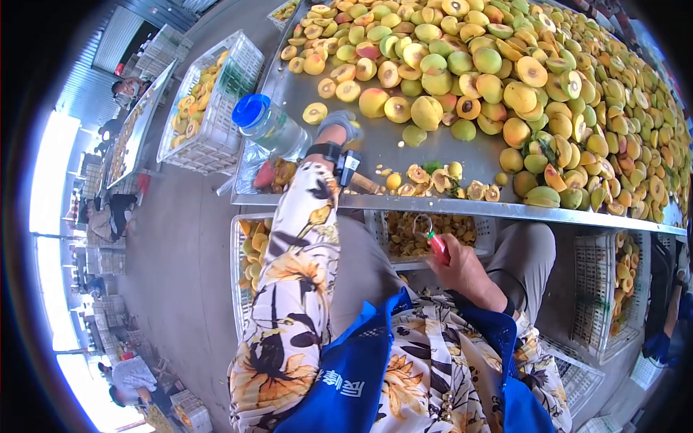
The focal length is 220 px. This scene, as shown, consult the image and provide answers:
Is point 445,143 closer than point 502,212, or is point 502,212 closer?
point 502,212

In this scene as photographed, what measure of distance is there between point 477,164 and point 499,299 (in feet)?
0.92

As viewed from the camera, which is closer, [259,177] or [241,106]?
[241,106]

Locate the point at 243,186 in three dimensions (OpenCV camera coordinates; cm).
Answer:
(-31.4, -9.4, 49.3)

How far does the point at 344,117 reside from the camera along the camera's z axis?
396 millimetres

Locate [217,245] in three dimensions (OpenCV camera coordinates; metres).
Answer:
(-0.881, 0.129, 1.081)

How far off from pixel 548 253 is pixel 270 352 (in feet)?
1.53

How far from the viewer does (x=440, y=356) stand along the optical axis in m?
0.20

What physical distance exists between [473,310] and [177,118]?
1.05m

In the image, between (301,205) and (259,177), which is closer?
(301,205)

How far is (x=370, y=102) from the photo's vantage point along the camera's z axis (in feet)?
1.47

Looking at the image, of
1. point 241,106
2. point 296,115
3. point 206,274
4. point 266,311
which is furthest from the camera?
point 206,274

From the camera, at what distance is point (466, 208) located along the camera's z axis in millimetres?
368

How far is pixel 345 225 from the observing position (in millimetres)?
408

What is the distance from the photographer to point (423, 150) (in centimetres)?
44.8

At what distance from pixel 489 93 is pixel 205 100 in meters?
0.77

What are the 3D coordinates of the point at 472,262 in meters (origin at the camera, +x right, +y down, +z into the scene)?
(0.161, 0.059, 0.310)

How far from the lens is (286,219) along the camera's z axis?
27.0 centimetres

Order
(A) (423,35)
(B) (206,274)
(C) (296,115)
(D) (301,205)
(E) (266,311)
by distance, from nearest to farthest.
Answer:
(E) (266,311) < (D) (301,205) < (A) (423,35) < (C) (296,115) < (B) (206,274)

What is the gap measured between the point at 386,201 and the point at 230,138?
1.844 feet

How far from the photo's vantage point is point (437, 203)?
38.1cm

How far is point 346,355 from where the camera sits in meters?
0.21

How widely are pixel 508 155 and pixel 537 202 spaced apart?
0.12 metres
